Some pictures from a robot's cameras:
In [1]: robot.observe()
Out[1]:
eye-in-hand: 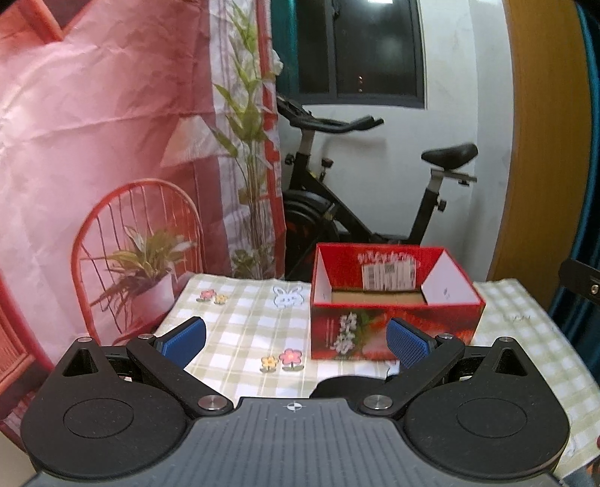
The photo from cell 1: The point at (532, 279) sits 28 inches from the camera.
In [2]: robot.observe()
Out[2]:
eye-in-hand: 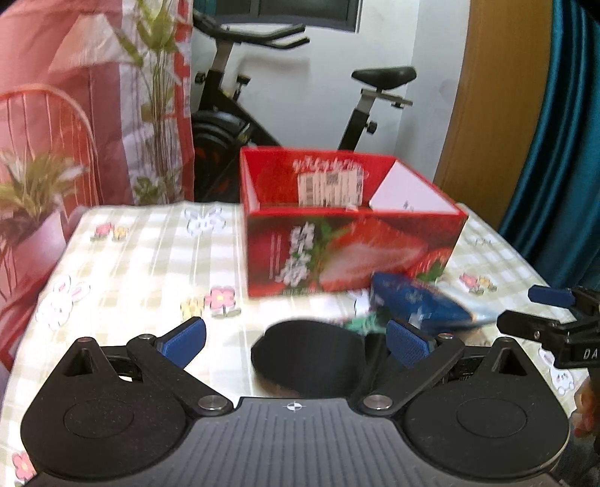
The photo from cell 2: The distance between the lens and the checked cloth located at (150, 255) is 16 inches.
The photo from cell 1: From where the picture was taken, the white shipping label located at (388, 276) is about 25 inches away.
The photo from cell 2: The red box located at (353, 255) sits 14 inches from the camera.
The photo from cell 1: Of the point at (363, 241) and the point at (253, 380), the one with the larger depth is the point at (363, 241).
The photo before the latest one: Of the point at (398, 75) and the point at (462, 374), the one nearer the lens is the point at (462, 374).
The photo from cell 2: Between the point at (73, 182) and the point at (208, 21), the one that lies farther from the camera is the point at (208, 21).
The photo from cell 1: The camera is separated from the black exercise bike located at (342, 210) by 49 inches.
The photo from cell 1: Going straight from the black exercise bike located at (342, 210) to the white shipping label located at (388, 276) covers 26 inches.
